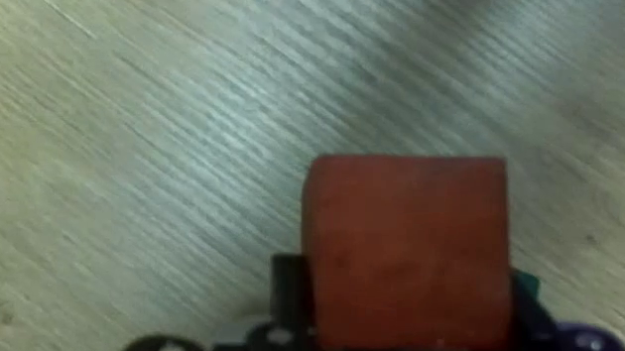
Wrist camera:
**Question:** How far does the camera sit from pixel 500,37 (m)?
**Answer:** Pixel 500,37 sits about 0.299 m away.

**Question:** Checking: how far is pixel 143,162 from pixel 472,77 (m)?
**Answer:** I get 0.130 m.

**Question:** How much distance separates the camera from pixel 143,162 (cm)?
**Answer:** Roughly 26.0 cm.

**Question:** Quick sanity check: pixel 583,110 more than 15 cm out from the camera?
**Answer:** Yep

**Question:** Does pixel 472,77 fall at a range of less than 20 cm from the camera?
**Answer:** Nope

